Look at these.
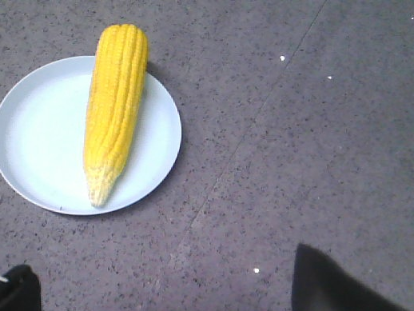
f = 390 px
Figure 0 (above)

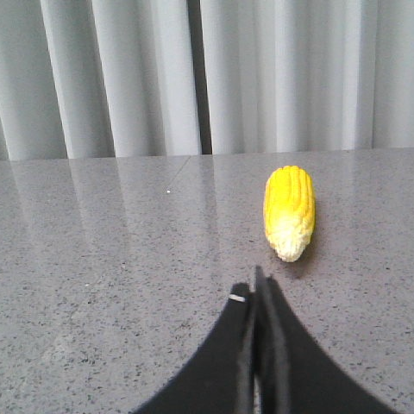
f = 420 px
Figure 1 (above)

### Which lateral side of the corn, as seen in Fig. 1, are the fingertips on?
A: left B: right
A

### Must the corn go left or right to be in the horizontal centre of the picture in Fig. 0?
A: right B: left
A

